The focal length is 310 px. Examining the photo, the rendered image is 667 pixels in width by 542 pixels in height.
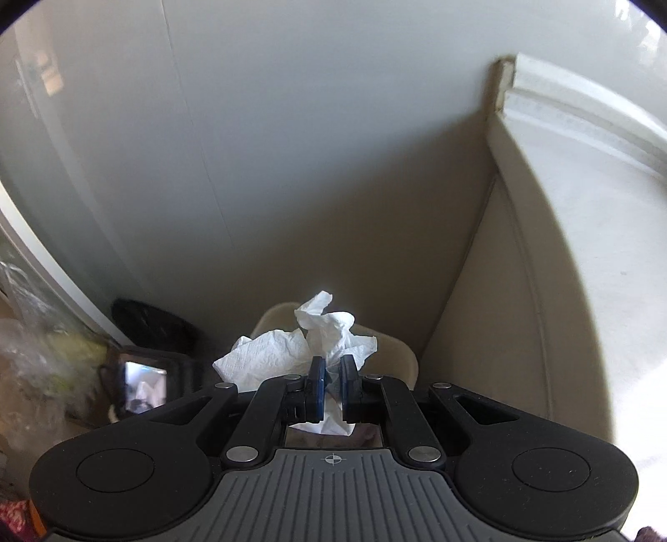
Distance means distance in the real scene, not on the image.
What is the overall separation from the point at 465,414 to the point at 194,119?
371mm

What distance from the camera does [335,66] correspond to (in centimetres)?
23.0

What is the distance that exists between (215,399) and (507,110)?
300 mm

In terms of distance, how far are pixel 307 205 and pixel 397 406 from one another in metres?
0.345

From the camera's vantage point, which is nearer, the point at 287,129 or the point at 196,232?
the point at 287,129

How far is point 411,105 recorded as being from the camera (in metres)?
0.250

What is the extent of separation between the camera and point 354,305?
552 millimetres

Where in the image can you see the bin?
[404,359]

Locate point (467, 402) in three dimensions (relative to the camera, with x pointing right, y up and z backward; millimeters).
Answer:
(36, -32, -77)

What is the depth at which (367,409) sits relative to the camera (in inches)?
3.46

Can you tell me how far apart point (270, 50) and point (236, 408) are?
291mm

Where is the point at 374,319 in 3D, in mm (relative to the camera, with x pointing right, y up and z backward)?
(71, -61, -574)

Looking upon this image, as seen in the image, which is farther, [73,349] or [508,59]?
[73,349]

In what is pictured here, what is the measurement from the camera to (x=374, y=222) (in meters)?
0.392

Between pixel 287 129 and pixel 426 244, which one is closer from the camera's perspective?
pixel 287 129

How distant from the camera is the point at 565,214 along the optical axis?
154mm

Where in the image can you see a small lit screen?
[142, 386]

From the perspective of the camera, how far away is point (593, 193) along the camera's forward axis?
16.9 cm

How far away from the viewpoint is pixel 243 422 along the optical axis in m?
0.066

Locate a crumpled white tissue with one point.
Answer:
[329, 329]
